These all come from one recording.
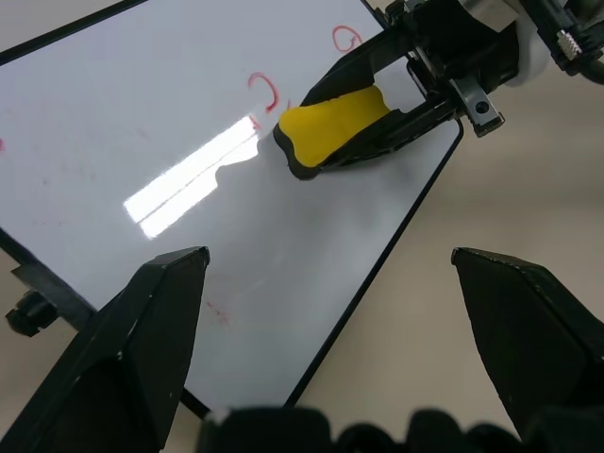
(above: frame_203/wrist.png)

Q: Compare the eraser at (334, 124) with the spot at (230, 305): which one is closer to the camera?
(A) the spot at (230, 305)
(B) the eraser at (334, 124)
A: A
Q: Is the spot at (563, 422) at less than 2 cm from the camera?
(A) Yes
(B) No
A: B
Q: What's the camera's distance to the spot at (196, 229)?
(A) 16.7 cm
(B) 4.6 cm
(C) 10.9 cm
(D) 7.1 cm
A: A
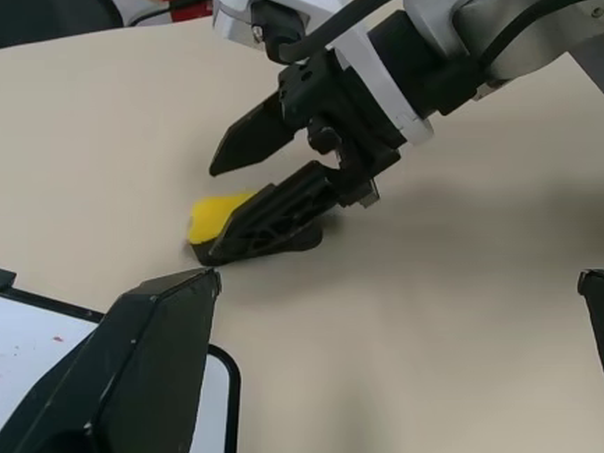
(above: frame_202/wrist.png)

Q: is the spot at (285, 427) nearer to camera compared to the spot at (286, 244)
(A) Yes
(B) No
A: A
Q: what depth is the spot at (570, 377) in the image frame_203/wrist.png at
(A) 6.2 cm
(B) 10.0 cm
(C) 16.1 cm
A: A
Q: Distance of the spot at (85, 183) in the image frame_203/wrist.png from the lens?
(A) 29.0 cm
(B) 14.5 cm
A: B
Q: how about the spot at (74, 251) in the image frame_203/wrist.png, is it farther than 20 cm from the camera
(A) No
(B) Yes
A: A
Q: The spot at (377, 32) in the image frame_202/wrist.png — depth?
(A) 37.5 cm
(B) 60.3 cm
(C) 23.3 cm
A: C
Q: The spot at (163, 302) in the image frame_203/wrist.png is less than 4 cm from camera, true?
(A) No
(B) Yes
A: A
